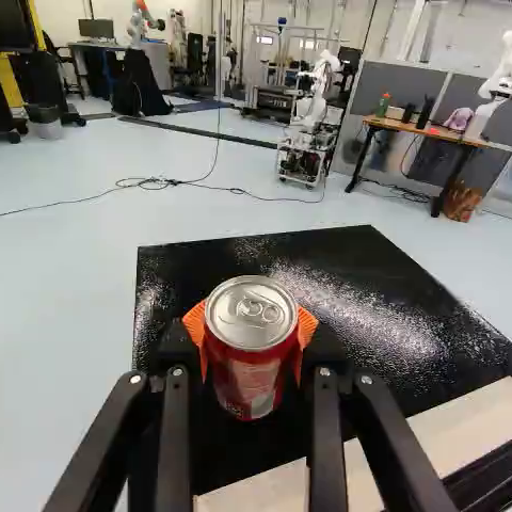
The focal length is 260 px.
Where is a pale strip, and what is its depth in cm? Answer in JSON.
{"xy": [462, 429], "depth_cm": 24.6}
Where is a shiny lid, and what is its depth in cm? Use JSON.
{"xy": [251, 312], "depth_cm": 16.2}
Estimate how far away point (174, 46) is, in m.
6.600
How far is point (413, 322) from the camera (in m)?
0.354
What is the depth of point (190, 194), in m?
2.378
